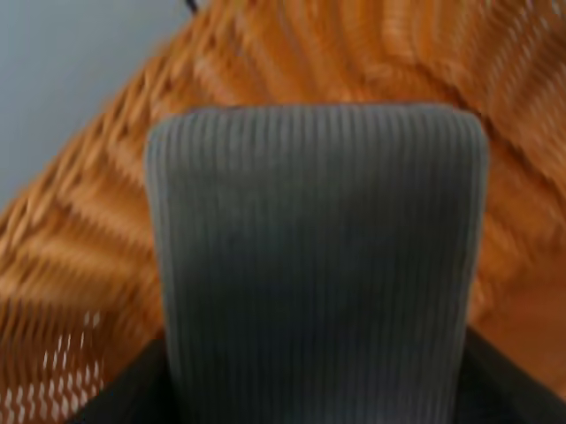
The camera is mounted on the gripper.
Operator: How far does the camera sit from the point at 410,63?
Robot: 278 mm.
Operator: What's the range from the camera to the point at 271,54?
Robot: 247 mm.
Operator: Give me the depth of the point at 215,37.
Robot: 222 mm.
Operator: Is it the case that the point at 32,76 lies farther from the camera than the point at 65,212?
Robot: Yes.
